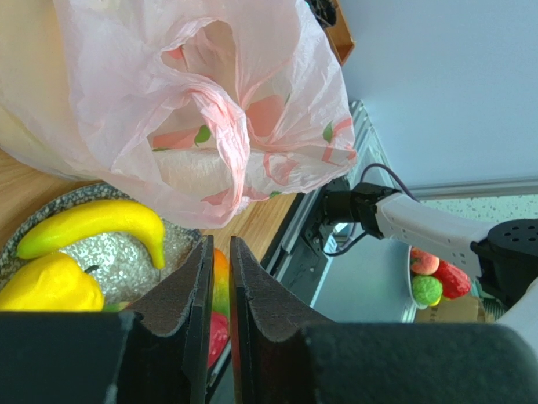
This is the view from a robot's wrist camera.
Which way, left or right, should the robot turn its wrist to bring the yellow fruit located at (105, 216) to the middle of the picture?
left

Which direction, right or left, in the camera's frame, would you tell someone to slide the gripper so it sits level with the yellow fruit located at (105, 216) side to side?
left

